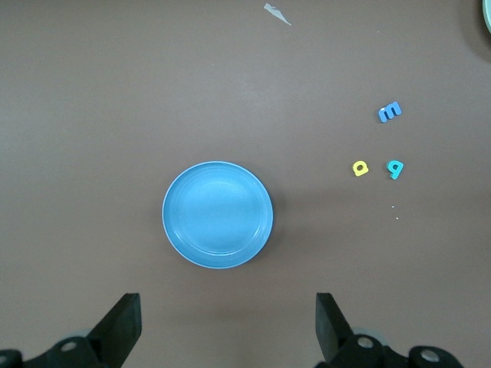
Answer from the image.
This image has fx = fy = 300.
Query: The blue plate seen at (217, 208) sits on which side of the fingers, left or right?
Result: Left.
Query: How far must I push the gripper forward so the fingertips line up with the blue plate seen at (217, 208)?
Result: About 15.0 inches.
